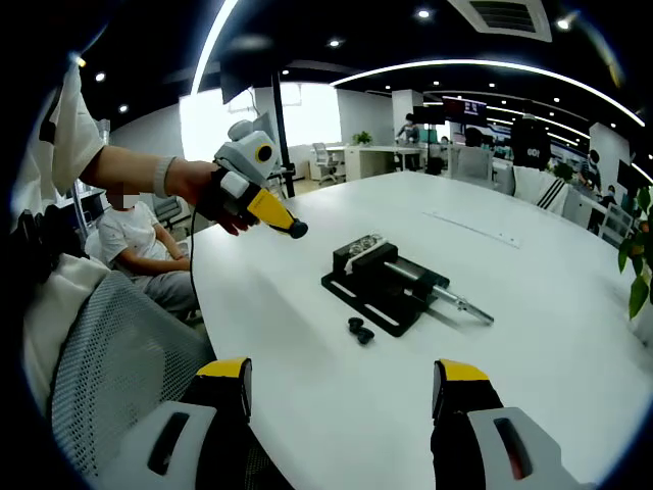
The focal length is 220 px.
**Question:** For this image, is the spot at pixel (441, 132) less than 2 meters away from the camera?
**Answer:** no

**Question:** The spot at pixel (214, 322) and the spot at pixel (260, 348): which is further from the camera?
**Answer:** the spot at pixel (214, 322)

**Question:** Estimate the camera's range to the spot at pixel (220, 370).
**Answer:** approx. 0.082 meters

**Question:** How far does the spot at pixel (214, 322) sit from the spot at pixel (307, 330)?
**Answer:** approx. 0.141 meters

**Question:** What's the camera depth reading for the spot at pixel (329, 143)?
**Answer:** approx. 4.853 meters

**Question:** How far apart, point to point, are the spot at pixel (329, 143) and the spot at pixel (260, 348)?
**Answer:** approx. 5.506 meters

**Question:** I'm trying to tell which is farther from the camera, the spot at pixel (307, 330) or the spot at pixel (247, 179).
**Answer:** the spot at pixel (307, 330)

